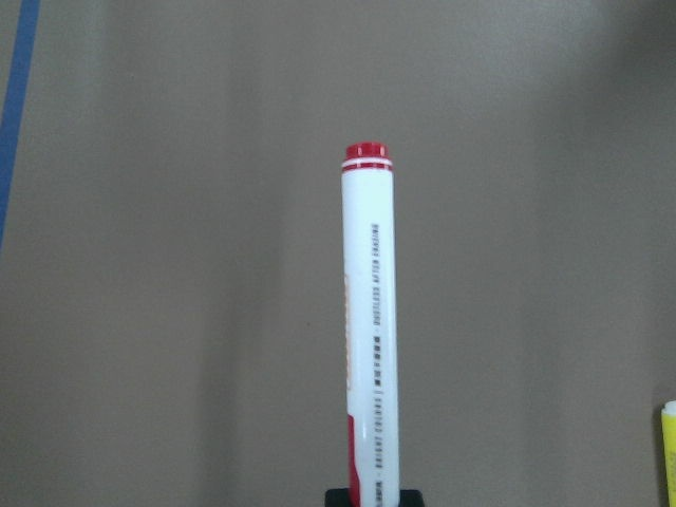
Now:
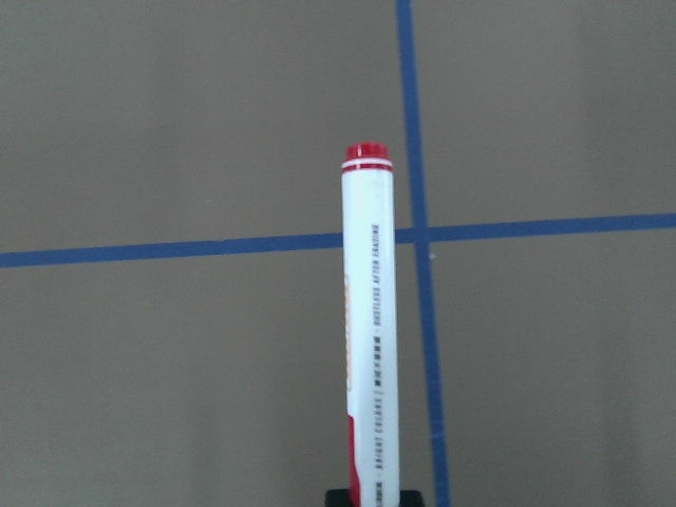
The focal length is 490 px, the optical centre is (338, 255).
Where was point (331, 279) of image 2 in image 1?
out of view
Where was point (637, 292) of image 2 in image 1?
out of view
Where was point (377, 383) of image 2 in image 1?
moved
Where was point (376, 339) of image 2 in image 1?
moved
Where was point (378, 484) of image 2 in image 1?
moved
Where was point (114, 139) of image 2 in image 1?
out of view
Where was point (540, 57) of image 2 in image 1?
[134, 383]
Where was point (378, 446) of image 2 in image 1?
moved
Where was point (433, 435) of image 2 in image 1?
out of view
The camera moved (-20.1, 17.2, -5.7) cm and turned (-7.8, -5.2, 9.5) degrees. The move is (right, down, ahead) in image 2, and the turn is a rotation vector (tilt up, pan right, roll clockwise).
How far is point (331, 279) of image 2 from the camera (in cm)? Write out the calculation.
Match in image 1: out of view, so can't triangulate
Estimated depth ≈ 32.8 cm
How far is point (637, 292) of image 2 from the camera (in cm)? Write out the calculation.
Match in image 1: out of view, so can't triangulate
Estimated depth ≈ 32.4 cm
